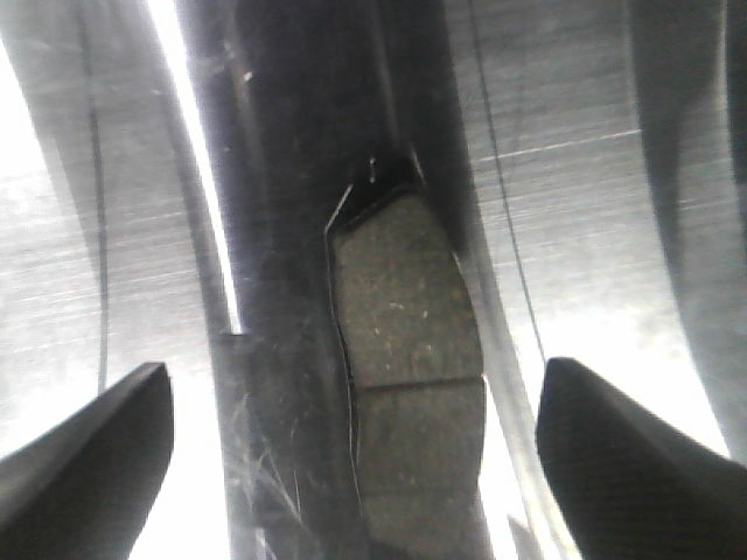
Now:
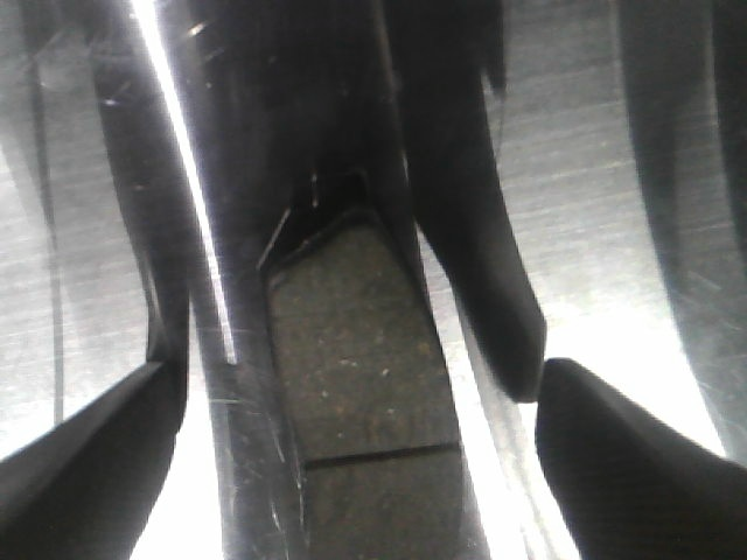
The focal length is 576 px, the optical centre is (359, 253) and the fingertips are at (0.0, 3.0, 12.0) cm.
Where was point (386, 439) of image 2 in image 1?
[425, 371]
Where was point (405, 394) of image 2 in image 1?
[441, 333]
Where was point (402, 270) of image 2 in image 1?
[440, 230]
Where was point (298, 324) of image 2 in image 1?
[358, 272]
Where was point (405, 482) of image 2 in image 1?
[439, 409]
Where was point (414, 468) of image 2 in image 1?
[447, 397]
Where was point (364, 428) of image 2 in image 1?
[407, 361]
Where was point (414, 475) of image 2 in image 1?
[447, 403]
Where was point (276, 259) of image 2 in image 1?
[340, 223]
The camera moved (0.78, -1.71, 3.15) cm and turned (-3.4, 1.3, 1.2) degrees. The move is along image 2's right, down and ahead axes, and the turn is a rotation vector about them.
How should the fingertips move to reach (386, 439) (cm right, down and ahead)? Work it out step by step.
Match in image 1: (425, 371)
Lens distortion: small
Corrected for the turn = (425, 371) rotated by (3.4, -1.3, -1.2) degrees = (413, 334)
Shift in y = 334 - 439 = -105 px
Pixels from centre = 334 - 253 = 81 px
Depth = (focal length * move down - pixels from centre * move ahead) / shift = (576 * (-1.71) - 81 * 3.15) / (-105) = (-984.96 - 255.15) / (-105) = -1240.11 / (-105) = 11.8 cm
Right of the camera = (x - centre x) * depth / focal length = (386 - 359) * 11.8 / 576 = 0.6 cm
Down from the camera = (y - centre y) * depth / focal length = (439 - 253) * 11.8 / 576 = 3.8 cm
From the fingertips = (right, down, depth) - fingertips = (0.6, 3.8, 11.8) - (0.0, 3.0, 12.0) = (0.6, 0.8, -0.2) cm
If I closed now, would that point be between the fingertips? yes
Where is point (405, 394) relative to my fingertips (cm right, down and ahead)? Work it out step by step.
Match in image 1: (441, 333)
Lens distortion: small
Corrected for the turn = (441, 333) rotated by (3.4, -1.3, -1.2) degrees = (429, 297)
Shift in y = 297 - 394 = -97 px
Pixels from centre = 297 - 253 = 44 px
Depth = (focal length * move down - pixels from centre * move ahead) / shift = (576 * (-1.71) - 44 * 3.15) / (-97) = (-984.96 - 138.6) / (-97) = -1123.56 / (-97) = 11.6 cm
Right of the camera = (x - centre x) * depth / focal length = (405 - 359) * 11.6 / 576 = 0.9 cm
Down from the camera = (y - centre y) * depth / focal length = (394 - 253) * 11.6 / 576 = 2.8 cm
From the fingertips = (right, down, depth) - fingertips = (0.9, 2.8, 11.6) - (0.0, 3.0, 12.0) = (0.9, -0.2, -0.4) cm
If I closed now, would that point be between the fingertips? yes
